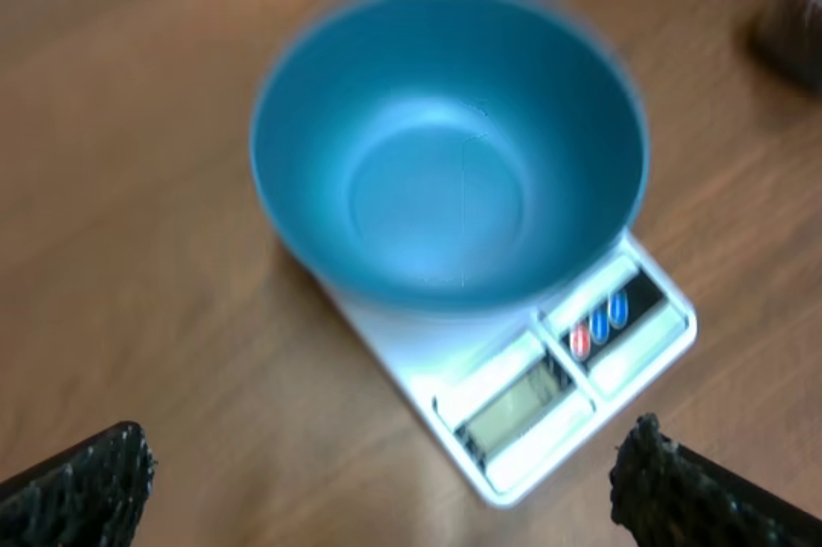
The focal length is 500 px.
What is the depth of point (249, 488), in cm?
25.2
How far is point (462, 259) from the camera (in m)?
0.255
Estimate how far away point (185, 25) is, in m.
0.366
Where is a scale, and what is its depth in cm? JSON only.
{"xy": [517, 378], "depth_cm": 25.2}
